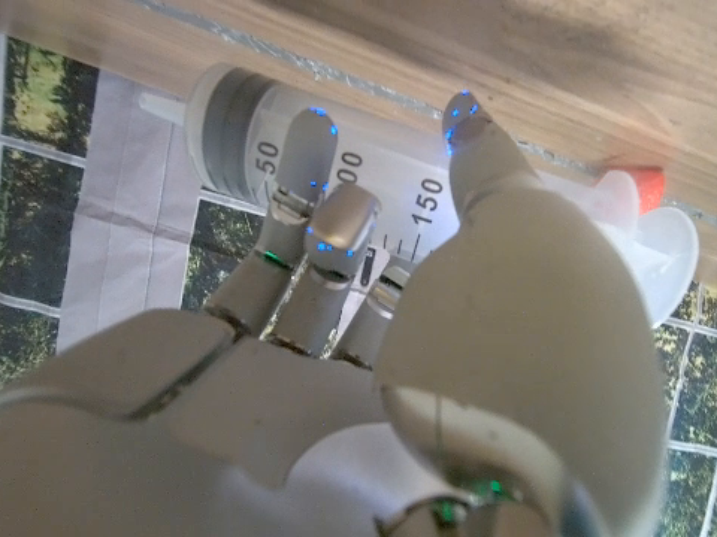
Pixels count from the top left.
Prompt: depth check: the surface at x=560, y=96 beyond the surface at x=194, y=269?
Response: No.

Prompt: please estimate depth for the surface at x=197, y=282
Response: 52.4cm.

Prompt: What's farther from the viewpoint: the surface at x=56, y=148 or the surface at x=660, y=134?
Response: The surface at x=56, y=148.

